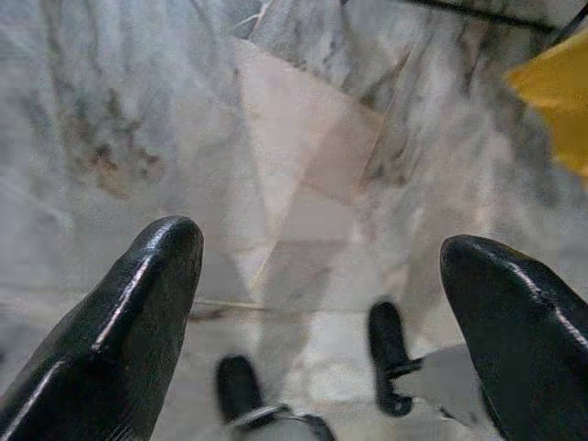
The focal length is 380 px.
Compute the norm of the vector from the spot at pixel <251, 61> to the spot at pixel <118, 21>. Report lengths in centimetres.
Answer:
24.4
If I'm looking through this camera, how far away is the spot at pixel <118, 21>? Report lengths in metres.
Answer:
0.664
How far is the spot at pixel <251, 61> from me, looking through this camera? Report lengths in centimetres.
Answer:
71.1
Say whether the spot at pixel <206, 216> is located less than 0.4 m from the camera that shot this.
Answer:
No.
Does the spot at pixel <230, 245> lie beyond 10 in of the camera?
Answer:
Yes.
